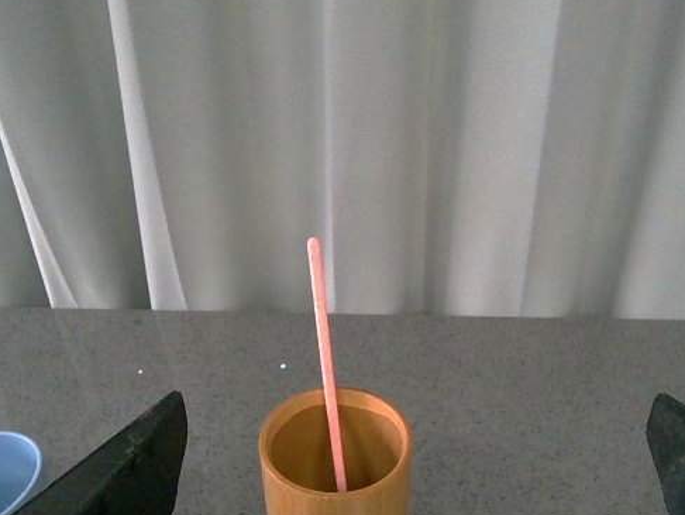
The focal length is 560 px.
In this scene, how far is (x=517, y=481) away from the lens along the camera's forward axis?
16.98 inches

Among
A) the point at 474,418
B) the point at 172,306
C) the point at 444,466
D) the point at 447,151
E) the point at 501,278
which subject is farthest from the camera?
the point at 172,306

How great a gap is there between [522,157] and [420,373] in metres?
0.234

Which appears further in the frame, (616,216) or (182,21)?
(616,216)

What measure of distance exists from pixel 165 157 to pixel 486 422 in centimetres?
39.8

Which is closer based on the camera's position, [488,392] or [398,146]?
[488,392]

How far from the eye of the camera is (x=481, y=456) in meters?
0.455

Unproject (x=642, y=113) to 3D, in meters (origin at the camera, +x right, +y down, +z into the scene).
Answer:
(0.295, -0.141, 0.546)

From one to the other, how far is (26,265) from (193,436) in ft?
1.148

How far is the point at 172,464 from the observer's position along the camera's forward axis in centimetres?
9.3

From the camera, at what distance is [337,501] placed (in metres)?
0.267

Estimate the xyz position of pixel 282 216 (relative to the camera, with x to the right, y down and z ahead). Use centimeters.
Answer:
(-6.7, -4.5, 63.8)

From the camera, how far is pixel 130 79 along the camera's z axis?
523mm

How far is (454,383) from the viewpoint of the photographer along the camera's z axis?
0.541 m

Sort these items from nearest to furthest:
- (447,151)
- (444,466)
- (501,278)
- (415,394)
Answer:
(444,466), (415,394), (447,151), (501,278)

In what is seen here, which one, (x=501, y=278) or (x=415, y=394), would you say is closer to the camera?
(x=415, y=394)

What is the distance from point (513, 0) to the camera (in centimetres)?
48.8

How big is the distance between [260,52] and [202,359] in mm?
314

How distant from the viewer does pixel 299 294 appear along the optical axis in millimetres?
681

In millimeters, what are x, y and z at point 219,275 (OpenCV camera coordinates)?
(-142, 22, 652)

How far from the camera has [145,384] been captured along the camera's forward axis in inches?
21.87

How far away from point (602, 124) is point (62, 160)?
54.6 centimetres

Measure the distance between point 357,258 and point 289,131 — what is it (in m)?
0.153
